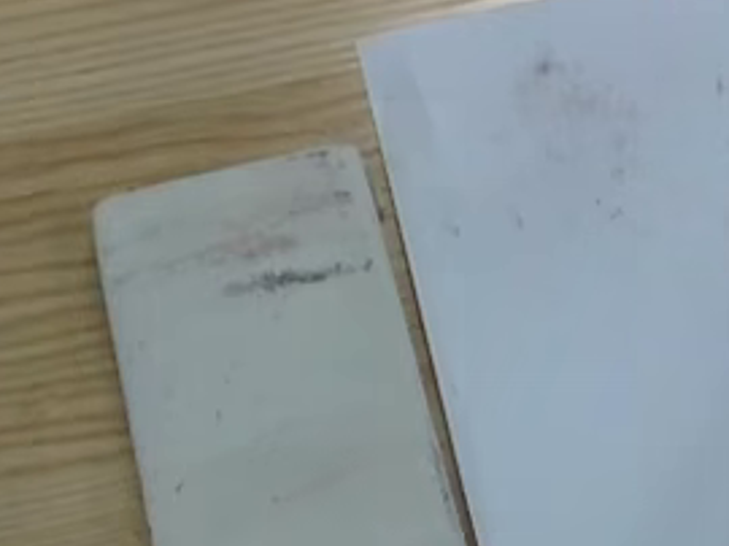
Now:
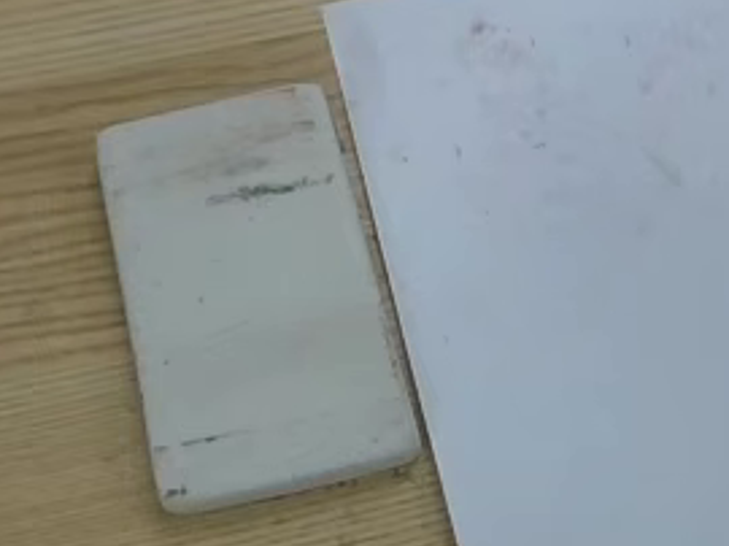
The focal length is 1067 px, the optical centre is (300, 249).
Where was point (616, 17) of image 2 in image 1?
[706, 55]
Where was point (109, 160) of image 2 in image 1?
[107, 240]
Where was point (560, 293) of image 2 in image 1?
[637, 398]
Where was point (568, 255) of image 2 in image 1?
[647, 351]
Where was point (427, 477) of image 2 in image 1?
out of view
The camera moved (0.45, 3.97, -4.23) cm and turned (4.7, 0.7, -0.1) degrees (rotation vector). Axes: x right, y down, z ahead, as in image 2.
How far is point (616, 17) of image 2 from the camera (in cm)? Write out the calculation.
Match in image 1: (706, 55)
Lens distortion: small
Without the rotation = (706, 55) rotated by (-4.7, -0.7, 0.1) degrees = (687, 146)
Parallax in y = 146 - 17 = 129 px
Pixels from centre = 146 - 249 = -103 px
Depth = (focal length · move down - pixels from centre · move ahead) / parallax = (1067 · 3.97 - (-103) · (-4.23)) / 129 = (4235.99 - 435.69) / 129 = 3800.3 / 129 = 29.5 cm
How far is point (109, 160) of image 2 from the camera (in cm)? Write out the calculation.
Match in image 1: (107, 240)
Lens distortion: small
Without the rotation = (107, 240) rotated by (-4.7, -0.7, 0.1) degrees = (93, 327)
Parallax in y = 327 - 160 = 167 px
Pixels from centre = 327 - 249 = 78 px
Depth = (focal length · move down - pixels from centre · move ahead) / parallax = (1067 · 3.97 - 78 · (-4.23)) / 167 = (4235.99 - (-329.94)) / 167 = 4565.93 / 167 = 27.3 cm
